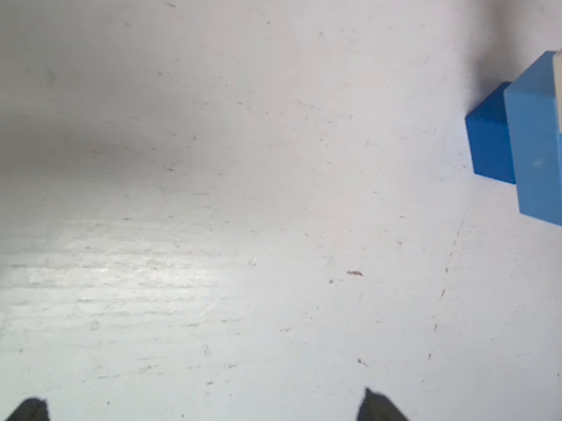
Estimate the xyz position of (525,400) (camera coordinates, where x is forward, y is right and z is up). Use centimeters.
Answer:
(35.6, 16.3, -12.0)

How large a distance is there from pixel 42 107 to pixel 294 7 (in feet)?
0.276

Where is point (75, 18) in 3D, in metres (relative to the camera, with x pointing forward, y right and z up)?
(0.106, -0.053, 0.046)

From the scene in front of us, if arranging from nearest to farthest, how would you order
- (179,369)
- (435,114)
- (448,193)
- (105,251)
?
1. (105,251)
2. (179,369)
3. (435,114)
4. (448,193)

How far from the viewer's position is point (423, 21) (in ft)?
0.598

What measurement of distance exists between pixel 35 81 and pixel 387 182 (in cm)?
14.3

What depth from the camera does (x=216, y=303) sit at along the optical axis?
6.42 inches

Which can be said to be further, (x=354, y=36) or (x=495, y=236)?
(x=495, y=236)

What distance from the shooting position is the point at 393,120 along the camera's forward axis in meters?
0.190

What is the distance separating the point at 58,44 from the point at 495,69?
0.193 m

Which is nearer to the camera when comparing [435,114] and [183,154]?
[183,154]

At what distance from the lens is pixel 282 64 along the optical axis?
0.149 metres

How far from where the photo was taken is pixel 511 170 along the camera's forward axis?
221 mm

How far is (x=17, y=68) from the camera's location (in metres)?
0.101

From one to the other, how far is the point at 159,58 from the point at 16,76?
39 millimetres

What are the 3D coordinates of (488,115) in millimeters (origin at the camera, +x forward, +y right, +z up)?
(214, 89, 41)

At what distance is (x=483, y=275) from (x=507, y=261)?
2.1cm

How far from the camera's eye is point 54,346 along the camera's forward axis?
0.428ft

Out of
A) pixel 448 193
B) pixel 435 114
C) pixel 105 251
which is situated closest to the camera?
pixel 105 251

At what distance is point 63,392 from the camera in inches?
5.40

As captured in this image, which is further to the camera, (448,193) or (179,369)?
(448,193)

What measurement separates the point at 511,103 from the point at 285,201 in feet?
0.330

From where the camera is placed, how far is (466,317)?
10.75 inches
